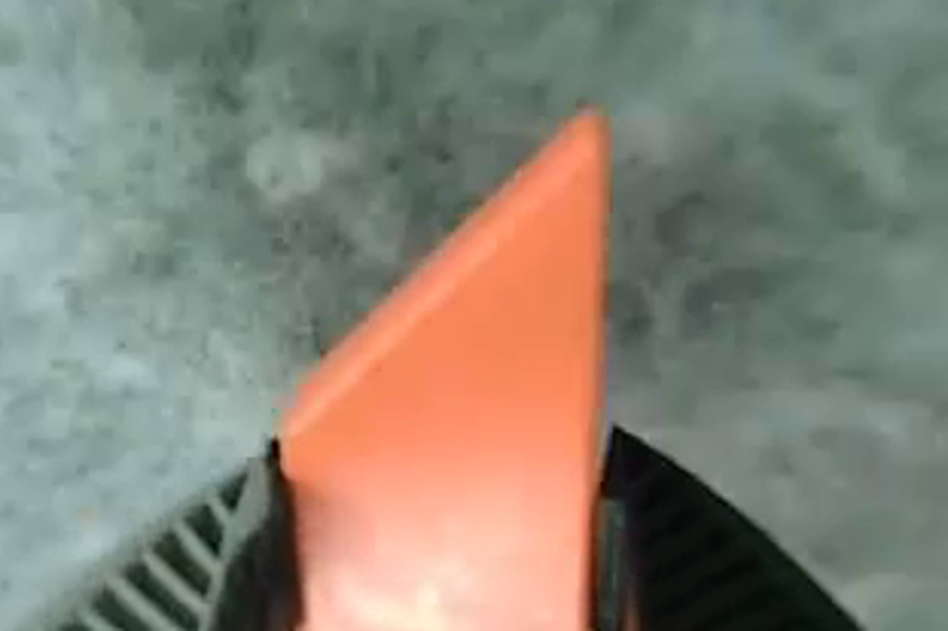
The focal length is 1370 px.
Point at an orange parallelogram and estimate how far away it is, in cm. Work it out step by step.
Location: (443, 440)
Opposite edges: (292, 494), (594, 501)
Span in the image = √((594 − 292)² + (501 − 494)²) = 302 px
Real span ≈ 2.6 cm
Depth = focal length × real span / span in the image = 1370 × 2.6 / 302 = 11.8 cm
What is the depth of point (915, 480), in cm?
14.4
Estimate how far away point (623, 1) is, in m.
0.121
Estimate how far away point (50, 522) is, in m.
0.142
